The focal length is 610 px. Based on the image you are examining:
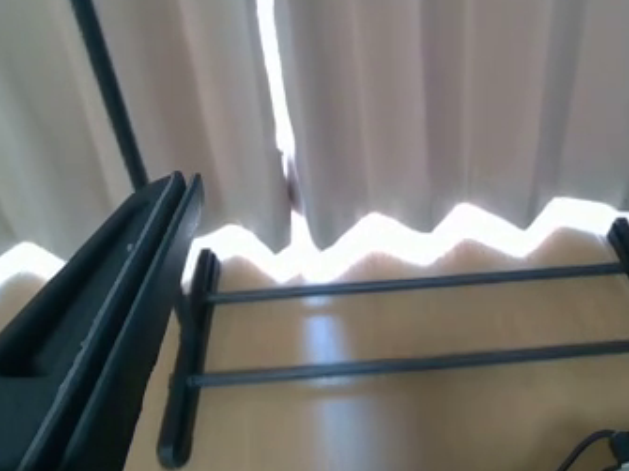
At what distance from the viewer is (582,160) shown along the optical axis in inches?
40.05

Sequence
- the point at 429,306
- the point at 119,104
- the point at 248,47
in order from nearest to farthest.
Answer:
1. the point at 119,104
2. the point at 248,47
3. the point at 429,306

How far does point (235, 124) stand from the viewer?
95.1 cm

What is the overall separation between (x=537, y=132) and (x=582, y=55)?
13.2 centimetres

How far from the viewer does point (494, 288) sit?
1.005 meters

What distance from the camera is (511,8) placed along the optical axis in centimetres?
81.9

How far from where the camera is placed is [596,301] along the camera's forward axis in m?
0.961

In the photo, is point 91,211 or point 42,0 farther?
point 91,211

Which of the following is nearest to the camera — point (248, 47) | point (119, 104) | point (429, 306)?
point (119, 104)

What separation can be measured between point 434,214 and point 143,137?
49.3 centimetres

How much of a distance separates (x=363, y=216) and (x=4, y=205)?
614 millimetres

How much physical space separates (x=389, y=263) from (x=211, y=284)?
0.309 metres

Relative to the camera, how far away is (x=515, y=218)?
105.9cm

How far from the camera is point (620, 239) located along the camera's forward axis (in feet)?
3.419

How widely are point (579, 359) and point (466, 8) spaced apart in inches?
21.24

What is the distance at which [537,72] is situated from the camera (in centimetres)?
86.7

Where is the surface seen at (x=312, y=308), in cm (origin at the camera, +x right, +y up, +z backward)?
(-0.3, -11.9, -101.9)

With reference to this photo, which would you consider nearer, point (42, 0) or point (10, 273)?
point (42, 0)

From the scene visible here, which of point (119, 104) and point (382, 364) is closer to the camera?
point (119, 104)

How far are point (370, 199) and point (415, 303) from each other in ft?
0.646

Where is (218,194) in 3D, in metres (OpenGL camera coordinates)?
(-0.165, 0.073, -1.077)

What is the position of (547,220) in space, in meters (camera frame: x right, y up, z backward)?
(0.424, 0.028, -1.084)

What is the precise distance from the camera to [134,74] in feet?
2.902
